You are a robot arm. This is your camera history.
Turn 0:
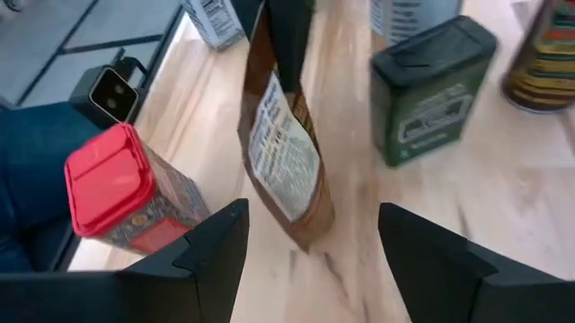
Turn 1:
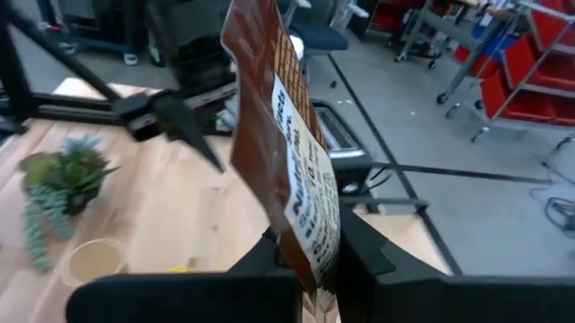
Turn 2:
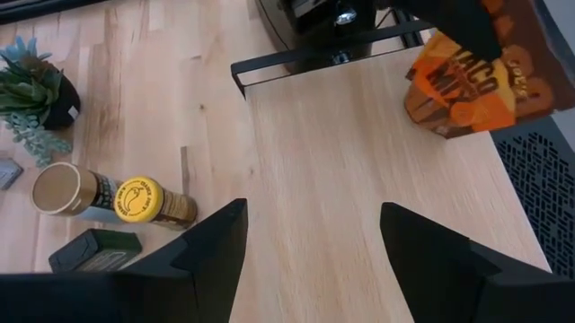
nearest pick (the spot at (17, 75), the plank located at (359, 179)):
plank located at (359, 179)
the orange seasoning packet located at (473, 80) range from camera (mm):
172
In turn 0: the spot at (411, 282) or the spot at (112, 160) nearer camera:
spot at (411, 282)
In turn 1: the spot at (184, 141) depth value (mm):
291
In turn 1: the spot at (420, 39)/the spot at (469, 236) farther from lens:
spot at (420, 39)
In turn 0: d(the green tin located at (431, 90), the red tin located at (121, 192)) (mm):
169
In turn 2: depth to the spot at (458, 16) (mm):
152
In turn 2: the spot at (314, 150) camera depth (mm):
255
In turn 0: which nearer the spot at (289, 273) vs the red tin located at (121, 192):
red tin located at (121, 192)
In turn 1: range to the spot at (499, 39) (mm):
2831
